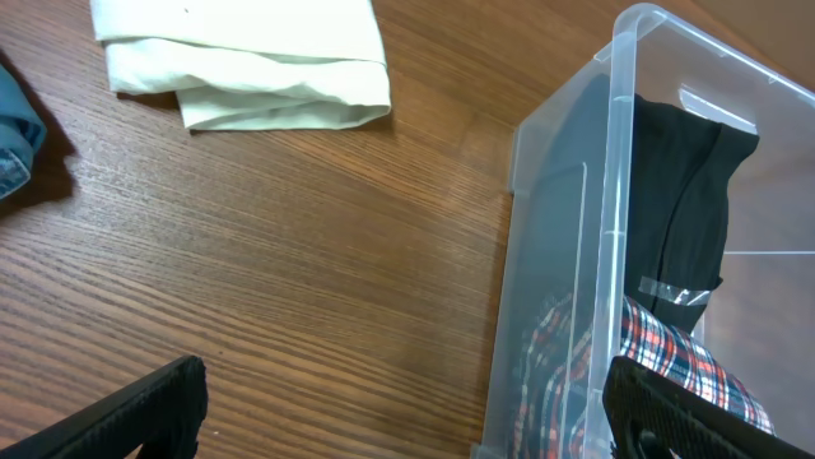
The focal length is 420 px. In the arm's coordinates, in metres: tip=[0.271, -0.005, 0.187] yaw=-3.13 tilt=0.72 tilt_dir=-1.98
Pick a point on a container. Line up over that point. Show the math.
Container: pixel (611, 191)
Where the gripper would land: (305, 330)
Offset right in the image: about 0.140 m
Offset up in the image: about 0.077 m
Image right, in the arm's axes = (cos(yaw), sin(yaw)) = (cos(-3.13), sin(-3.13)) = (-1.000, -0.012)
Image up, in the arm's axes = (-sin(yaw), cos(yaw)) = (0.012, -1.000)
Move = offset right * image right + offset up * image up = 0.140 * (-1.000, -0.012) + 0.077 * (0.012, -1.000) = (-0.139, -0.079) m
New position = tip + move = (0.271, -0.005) + (-0.139, -0.079) = (0.132, -0.084) m
Distance to move = sqrt((-0.139)^2 + (-0.079)^2) = 0.160 m
Lined up before moving (within 0.02 m)? 0.160 >= 0.02, so no
